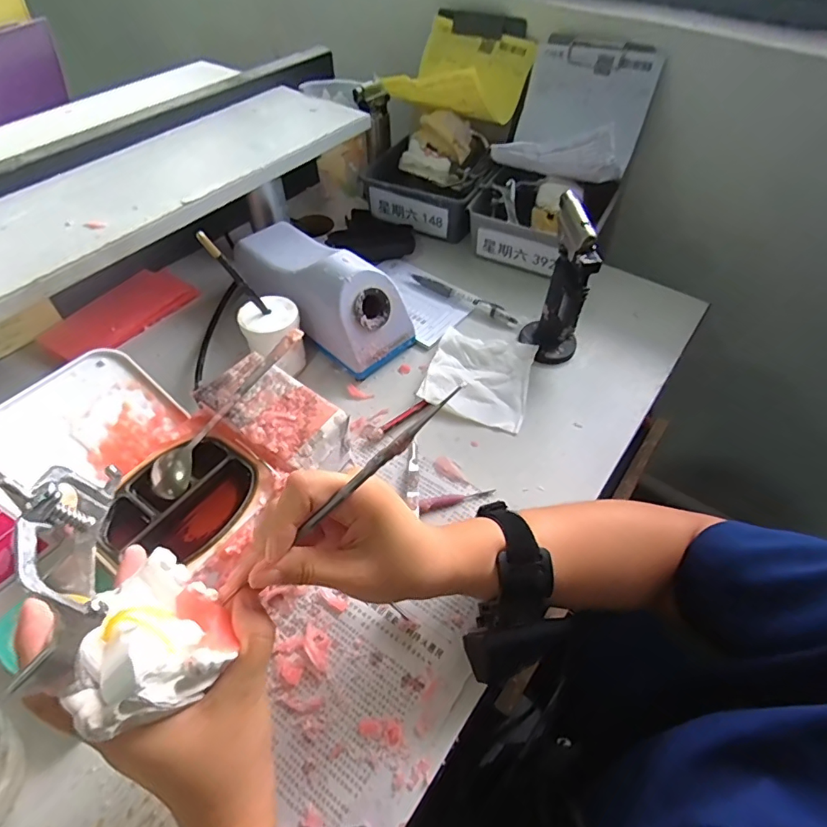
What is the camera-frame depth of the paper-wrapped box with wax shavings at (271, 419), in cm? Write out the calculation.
Opposite edges: (218, 377), (346, 464)
Actual span across the line of sight: about 13.1 cm
Apparent span = sqrt((346 - 218)^2 + (464 - 377)^2) = 155 px
Focal length: about 490 px
Depth = focal length * actual span / apparent span = 490 * 13.1 / 155 = 41.4 cm
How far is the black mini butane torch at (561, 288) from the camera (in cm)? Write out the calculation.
Opposite edges: (585, 206), (538, 363)
Actual span across the line of sight: about 15.9 cm
Apparent span = sqrt((585 - 538)^2 + (363 - 206)^2) = 164 px
Depth = focal length * actual span / apparent span = 490 * 15.9 / 164 = 47.5 cm
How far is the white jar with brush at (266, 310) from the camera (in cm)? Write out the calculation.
Opposite edges: (198, 231), (298, 373)
Actual span across the line of sight: about 15.7 cm
Apparent span = sqrt((298 - 198)^2 + (373 - 231)^2) = 174 px
Depth = focal length * actual span / apparent span = 490 * 15.7 / 174 = 44.2 cm
